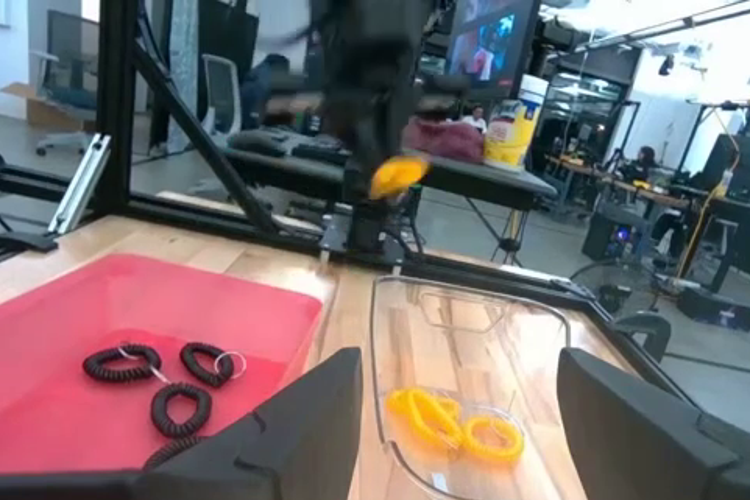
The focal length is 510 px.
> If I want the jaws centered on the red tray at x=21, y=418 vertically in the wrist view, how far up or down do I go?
13.5 centimeters down
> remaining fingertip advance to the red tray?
16.9 centimeters
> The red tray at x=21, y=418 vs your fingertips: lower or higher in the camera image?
Lower
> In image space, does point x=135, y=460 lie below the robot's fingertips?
Yes
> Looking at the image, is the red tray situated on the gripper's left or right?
Left
